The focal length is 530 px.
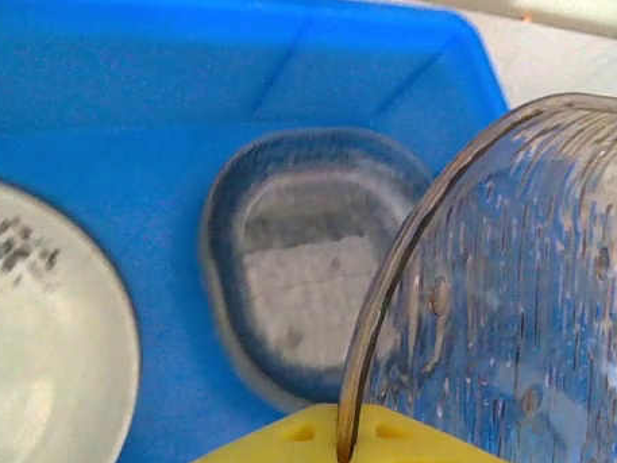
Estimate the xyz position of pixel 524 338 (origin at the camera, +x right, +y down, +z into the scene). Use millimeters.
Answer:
(58, 29, 139)

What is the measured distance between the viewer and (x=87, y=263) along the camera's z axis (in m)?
0.224

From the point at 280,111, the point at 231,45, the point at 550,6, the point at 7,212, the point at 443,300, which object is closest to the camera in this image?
the point at 443,300

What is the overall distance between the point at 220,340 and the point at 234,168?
0.083 m

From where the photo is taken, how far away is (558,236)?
14.0 centimetres

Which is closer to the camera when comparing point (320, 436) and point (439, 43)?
point (320, 436)

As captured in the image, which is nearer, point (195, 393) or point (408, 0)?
point (195, 393)

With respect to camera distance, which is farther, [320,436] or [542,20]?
[542,20]

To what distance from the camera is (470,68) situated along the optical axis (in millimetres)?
285

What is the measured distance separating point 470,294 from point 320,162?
0.581 ft

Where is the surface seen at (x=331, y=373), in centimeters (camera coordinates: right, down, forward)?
(1.2, 7.1, 26.5)

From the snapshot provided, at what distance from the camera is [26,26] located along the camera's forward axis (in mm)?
195

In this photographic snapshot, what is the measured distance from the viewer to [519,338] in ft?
0.452

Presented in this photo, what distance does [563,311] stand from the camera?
144 mm

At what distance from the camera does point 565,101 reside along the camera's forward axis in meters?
0.120

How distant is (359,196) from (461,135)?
0.067 m

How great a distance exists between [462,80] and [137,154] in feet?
0.586

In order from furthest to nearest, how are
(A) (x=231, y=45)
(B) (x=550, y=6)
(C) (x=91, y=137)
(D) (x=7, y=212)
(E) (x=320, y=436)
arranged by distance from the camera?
(B) (x=550, y=6) > (C) (x=91, y=137) > (A) (x=231, y=45) > (D) (x=7, y=212) > (E) (x=320, y=436)

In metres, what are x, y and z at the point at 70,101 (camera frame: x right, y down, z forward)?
(-0.106, -0.058, 0.243)

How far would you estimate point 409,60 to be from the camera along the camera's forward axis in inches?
11.53

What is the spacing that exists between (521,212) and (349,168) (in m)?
0.175

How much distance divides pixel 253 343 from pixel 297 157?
0.337 feet

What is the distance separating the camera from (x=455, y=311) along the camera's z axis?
4.97 inches
